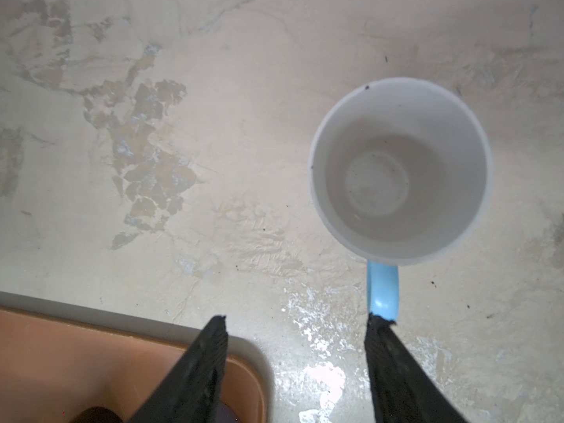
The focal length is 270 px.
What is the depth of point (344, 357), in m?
0.223
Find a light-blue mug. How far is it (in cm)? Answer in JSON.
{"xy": [401, 158], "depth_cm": 21.8}
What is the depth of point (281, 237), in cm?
24.0
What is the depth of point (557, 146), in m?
0.201
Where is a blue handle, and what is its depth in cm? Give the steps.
Pixel: (380, 272)
Opposite edges: (367, 290), (398, 290)
Apparent size = 398 − 367 = 31 px
True size ≈ 1.5 cm
Distance from the camera = focal length × true size / apparent size = 270 × 1.5 / 31 = 13.1 cm
